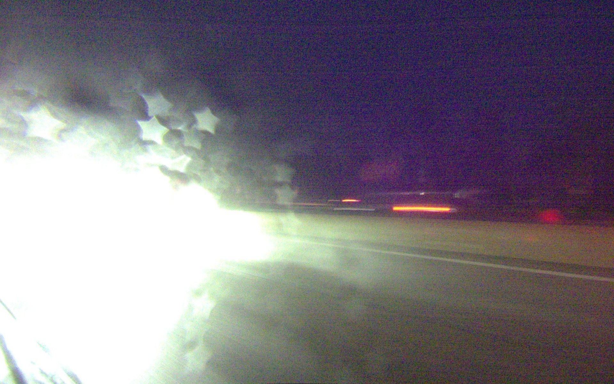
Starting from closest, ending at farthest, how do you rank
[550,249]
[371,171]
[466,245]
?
1. [550,249]
2. [466,245]
3. [371,171]

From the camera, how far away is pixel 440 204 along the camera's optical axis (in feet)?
53.6

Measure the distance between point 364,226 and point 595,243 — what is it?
17.7 ft

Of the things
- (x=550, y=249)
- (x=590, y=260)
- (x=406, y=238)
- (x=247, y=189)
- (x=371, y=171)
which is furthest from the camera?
(x=247, y=189)

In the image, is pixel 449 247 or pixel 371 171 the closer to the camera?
pixel 449 247

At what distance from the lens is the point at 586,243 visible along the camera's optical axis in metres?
6.51

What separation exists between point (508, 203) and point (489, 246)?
69.4 feet

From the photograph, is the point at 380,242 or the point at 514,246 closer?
the point at 514,246

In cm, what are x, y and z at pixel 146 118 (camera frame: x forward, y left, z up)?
(178, 87, 39)

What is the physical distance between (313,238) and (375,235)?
2431 millimetres

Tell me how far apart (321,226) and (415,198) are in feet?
26.9

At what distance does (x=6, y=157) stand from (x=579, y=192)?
45.0 meters

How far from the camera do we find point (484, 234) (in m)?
7.83

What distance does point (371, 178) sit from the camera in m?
11.6

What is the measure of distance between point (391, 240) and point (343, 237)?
1718 millimetres

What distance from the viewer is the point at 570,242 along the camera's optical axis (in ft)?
22.0

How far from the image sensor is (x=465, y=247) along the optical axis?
793 centimetres

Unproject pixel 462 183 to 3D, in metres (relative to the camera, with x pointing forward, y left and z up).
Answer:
(15.90, -7.97, 0.36)

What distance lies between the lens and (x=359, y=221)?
10.3m

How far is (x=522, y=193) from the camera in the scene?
24.7 metres

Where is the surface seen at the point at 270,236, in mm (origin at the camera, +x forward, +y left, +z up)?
(11782, 1162, -1623)

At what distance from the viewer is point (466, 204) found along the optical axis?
51.1 feet

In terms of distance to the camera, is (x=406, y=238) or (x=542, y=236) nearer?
(x=542, y=236)
